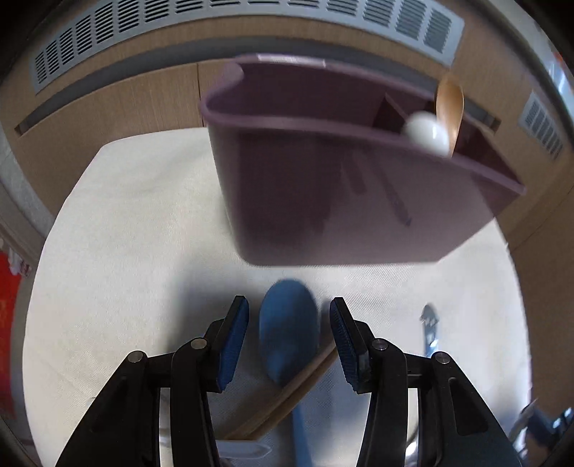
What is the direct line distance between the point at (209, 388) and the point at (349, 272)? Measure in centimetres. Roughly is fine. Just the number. 11
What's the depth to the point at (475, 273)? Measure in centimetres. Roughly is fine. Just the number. 16
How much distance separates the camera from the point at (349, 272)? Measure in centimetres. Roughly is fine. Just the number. 15
